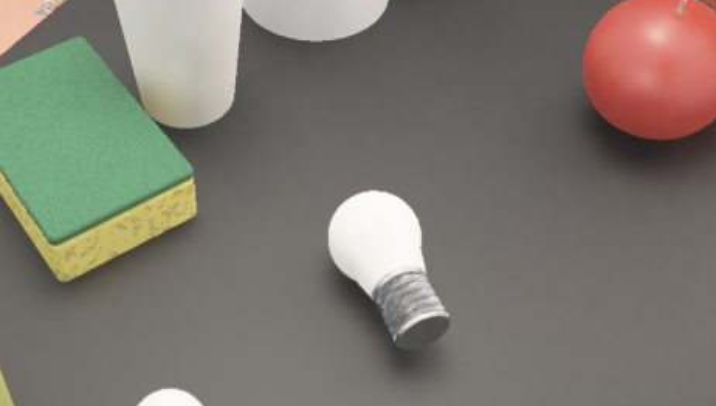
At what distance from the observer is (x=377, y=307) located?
462 millimetres

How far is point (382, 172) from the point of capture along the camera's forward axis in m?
0.534

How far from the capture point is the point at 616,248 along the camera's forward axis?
1.680 ft

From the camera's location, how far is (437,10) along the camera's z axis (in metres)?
0.615

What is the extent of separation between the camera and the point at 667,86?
20.06 inches

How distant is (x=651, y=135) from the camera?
0.535 metres

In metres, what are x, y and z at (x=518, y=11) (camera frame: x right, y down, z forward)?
(0.093, -0.111, 0.618)

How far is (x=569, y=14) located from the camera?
61.9 centimetres

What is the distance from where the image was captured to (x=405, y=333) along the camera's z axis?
44.5 cm

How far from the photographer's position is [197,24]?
485 millimetres
